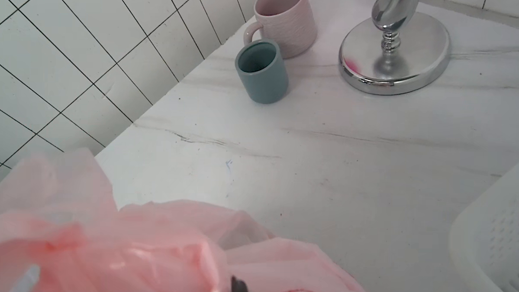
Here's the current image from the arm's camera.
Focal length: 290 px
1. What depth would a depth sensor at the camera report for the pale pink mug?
About 48.2 centimeters
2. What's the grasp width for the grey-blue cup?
About 7.1 centimeters
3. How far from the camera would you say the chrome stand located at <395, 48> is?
About 42.4 centimeters
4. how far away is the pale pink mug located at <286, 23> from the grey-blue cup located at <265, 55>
About 6.0 centimeters
